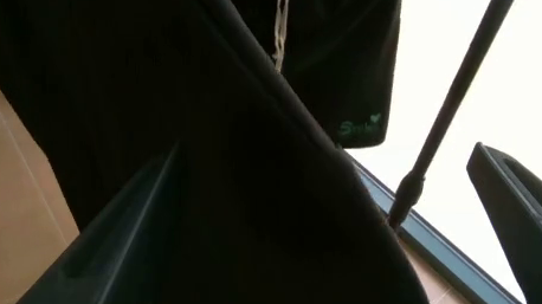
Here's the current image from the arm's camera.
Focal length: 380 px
Quick one: the point at (7, 134) or the point at (445, 275), which is farther out from the camera?
Of the point at (445, 275) and the point at (7, 134), the more remote from the camera is the point at (7, 134).
Quick one: the point at (440, 228) or the point at (360, 91), which is farther out from the camera?
Of the point at (360, 91) and the point at (440, 228), the more remote from the camera is the point at (440, 228).
Quick one: the point at (354, 123) or the point at (12, 275), which is farther out from the camera?
Of the point at (12, 275) and the point at (354, 123), the more remote from the camera is the point at (12, 275).
What distance separates the point at (445, 275) from the point at (440, 228) (meters)?
The vector from the point at (445, 275) to the point at (440, 228) has a length of 0.19 metres.
camera to the point at (445, 155) distance pls
Give it in meters.
The point at (445, 155) has a depth from the camera of 1.35 metres.
Measure the straight-line distance from the point at (445, 155) to the point at (12, 275). Give it in meters.
The segment joining the point at (445, 155) and the point at (12, 275) has a length of 1.48 metres.
